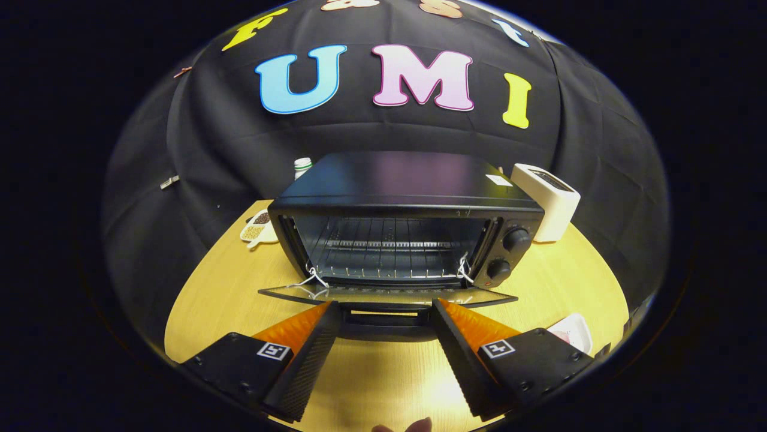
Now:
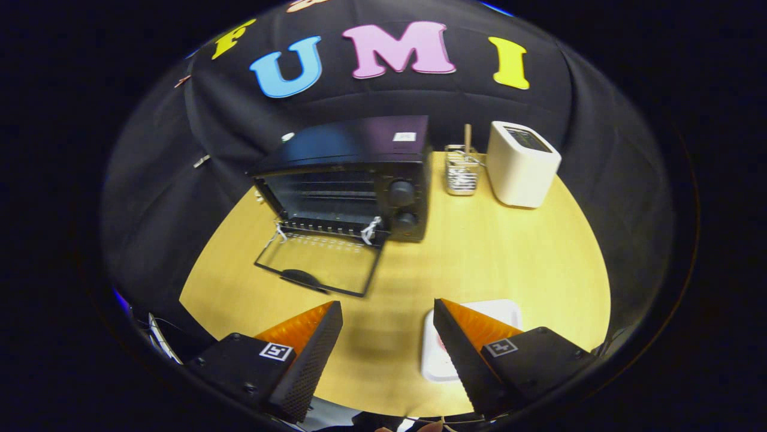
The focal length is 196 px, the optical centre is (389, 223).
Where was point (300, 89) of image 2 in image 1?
[307, 107]
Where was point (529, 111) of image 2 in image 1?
[525, 150]
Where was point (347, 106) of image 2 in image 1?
[358, 136]
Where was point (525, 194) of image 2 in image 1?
[554, 230]
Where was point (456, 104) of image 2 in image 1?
[467, 144]
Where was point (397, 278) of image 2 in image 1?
hidden
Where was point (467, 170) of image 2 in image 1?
hidden
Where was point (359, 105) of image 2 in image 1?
[371, 137]
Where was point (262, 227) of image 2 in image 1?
[264, 281]
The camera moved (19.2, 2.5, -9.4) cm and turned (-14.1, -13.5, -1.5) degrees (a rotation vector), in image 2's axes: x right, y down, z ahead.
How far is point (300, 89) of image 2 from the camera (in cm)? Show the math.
Match in image 1: (307, 107)
Lens distortion: too large to triangulate
Depth by eye: about 52.4 cm
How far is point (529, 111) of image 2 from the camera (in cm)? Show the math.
Match in image 1: (525, 150)
Lens distortion: too large to triangulate
Depth by eye: about 49.8 cm
